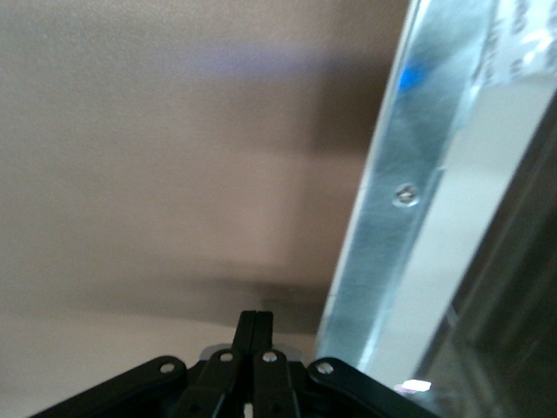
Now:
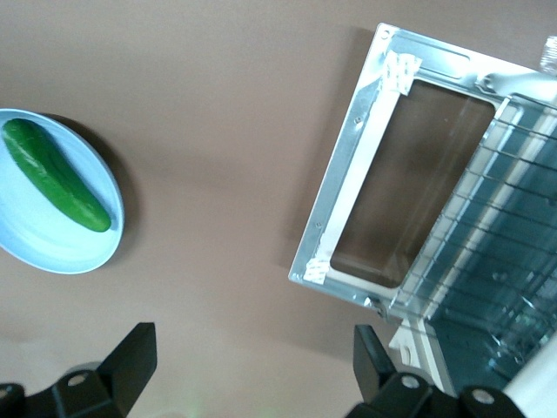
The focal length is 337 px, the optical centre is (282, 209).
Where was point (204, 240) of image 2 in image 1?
out of view
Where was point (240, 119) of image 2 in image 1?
[85, 206]
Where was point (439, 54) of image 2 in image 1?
out of view
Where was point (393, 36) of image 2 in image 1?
out of view
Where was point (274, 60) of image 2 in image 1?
[122, 34]
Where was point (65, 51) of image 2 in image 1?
out of view
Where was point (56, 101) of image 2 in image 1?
out of view
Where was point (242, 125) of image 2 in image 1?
[94, 219]
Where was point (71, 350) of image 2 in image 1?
out of view
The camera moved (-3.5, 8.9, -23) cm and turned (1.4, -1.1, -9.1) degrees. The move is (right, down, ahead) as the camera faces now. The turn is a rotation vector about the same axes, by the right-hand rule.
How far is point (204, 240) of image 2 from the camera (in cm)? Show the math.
Same point in image 1: out of view, so can't triangulate
Depth by eye ≈ 44.8 cm
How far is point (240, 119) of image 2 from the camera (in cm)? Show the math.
Same point in image 1: (85, 206)
Lens distortion: small
With the camera's turn undone = (85, 206) rotated by (-1.4, 1.1, 9.1) degrees = (96, 184)
Disparity in x = 96 − 240 = -144 px
Pixels from centre = 96 − 282 = -186 px
Depth = (focal length × move right − pixels from centre × move ahead) / disparity = (337 × (-3.5) − (-186) × (-23)) / (-144) = (-1179.5 − 4278) / (-144) = -5457.5 / (-144) = 37.9 cm
